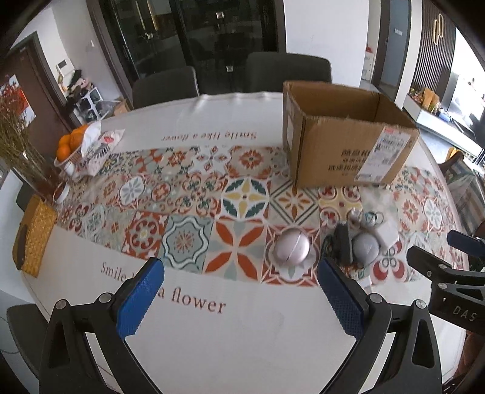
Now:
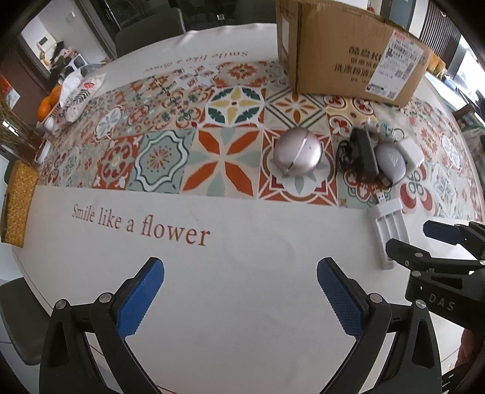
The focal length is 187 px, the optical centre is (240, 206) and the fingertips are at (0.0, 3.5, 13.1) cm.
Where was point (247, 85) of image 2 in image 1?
[255, 176]
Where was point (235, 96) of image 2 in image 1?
[245, 188]
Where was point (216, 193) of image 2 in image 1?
[230, 276]
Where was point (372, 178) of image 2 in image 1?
[349, 264]
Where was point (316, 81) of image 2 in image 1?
[312, 179]
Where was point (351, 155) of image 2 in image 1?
[333, 247]
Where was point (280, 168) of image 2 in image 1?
[278, 260]
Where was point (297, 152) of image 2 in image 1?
[291, 252]
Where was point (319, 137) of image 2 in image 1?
[310, 230]
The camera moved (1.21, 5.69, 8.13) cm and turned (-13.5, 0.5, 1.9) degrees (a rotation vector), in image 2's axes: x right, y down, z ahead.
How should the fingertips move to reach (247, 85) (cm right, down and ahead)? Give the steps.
Same point in image 1: (255, 176)
Lens distortion: too large to triangulate
Depth: about 26.0 cm
Right of the camera: about 1.1 cm
Down from the camera: about -19.9 cm
Offset = (right, down, depth) - fingertips = (1.1, -19.9, 26.0) - (0.0, 3.5, 13.1) = (1.1, -23.4, 12.9) cm
Between the fingers? no
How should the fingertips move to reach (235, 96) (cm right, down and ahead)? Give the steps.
Same point in image 1: (245, 188)
Lens distortion: too large to triangulate
Depth: about 25.4 cm
Right of the camera: about -0.8 cm
Down from the camera: about -17.1 cm
Offset = (right, down, depth) - fingertips = (-0.8, -17.1, 25.4) - (0.0, 3.5, 13.1) = (-0.8, -20.6, 12.3) cm
Between the fingers? no
